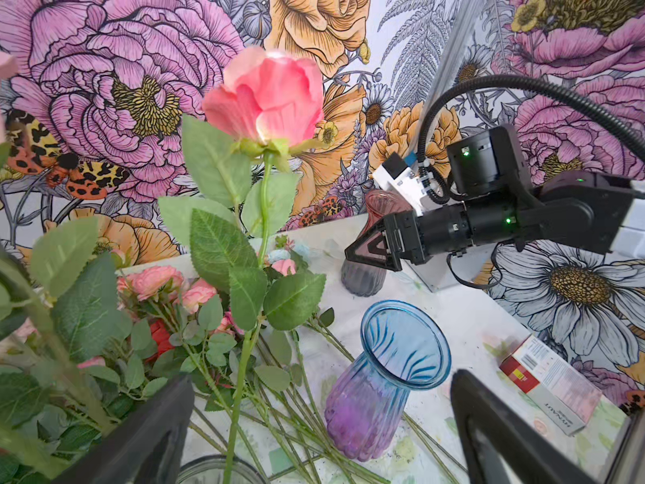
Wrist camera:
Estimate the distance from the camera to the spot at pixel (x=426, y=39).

66.8 centimeters.

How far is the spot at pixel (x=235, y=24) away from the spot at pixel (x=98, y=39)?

19.7 centimeters.

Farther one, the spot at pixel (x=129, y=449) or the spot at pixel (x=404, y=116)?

The spot at pixel (x=404, y=116).

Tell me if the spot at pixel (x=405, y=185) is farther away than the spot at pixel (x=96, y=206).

No.

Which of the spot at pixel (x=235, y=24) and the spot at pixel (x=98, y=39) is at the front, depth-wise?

The spot at pixel (x=98, y=39).

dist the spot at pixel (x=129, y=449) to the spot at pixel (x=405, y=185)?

36.1 centimeters.

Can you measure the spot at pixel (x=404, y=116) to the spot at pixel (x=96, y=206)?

76.6 centimeters.

